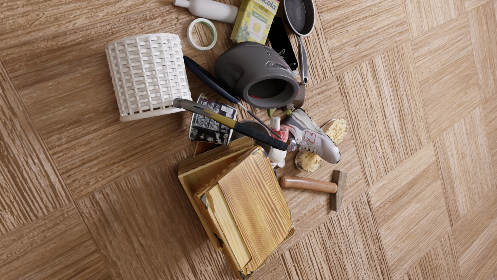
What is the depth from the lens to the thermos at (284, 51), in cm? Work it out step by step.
Opposite edges: (274, 17), (298, 82)
Real size across the view: about 22.5 cm
Apparent size = sqrt((298 - 274)^2 + (82 - 17)^2) = 69 px
Focal length: about 360 px
Depth = focal length * real size / apparent size = 360 * 22.5 / 69 = 117.4 cm
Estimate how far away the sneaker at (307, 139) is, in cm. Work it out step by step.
Opposite edges: (289, 114), (336, 163)
Real size across the view: about 23.2 cm
Apparent size = sqrt((336 - 289)^2 + (163 - 114)^2) = 68 px
Depth = focal length * real size / apparent size = 360 * 23.2 / 68 = 122.8 cm
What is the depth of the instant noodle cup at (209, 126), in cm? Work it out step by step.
Opposite edges: (203, 93), (192, 140)
Real size across the view: about 13.3 cm
Apparent size = sqrt((203 - 192)^2 + (140 - 93)^2) = 48 px
Depth = focal length * real size / apparent size = 360 * 13.3 / 48 = 99.8 cm
